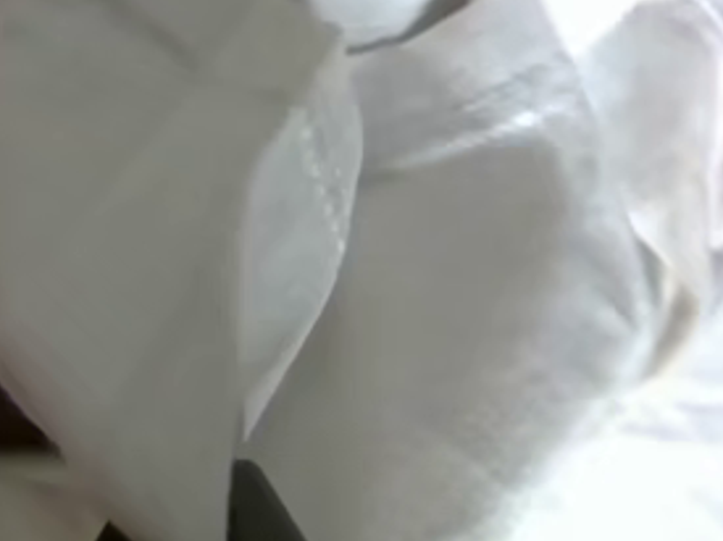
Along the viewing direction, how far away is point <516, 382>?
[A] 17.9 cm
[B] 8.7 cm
[A]
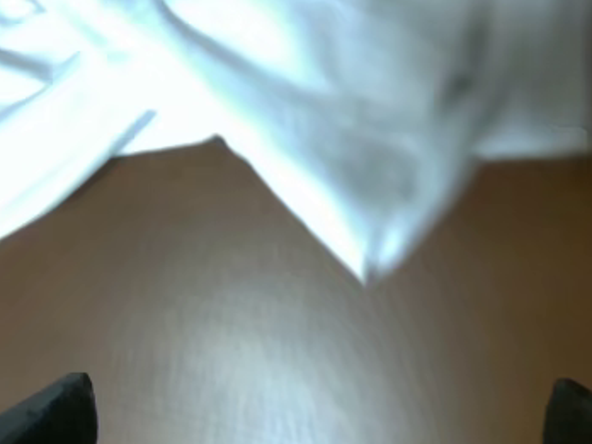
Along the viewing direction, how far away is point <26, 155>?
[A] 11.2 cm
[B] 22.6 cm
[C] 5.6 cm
[B]
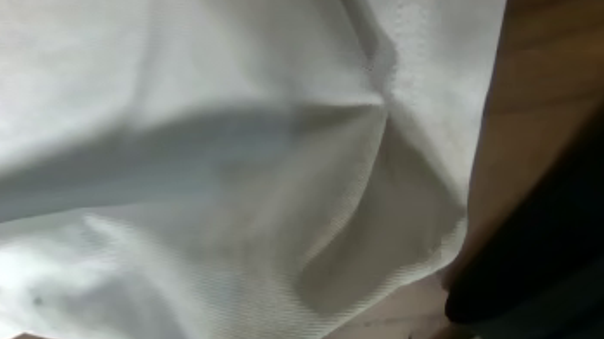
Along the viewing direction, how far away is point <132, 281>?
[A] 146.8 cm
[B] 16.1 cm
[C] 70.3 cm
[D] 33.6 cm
[B]
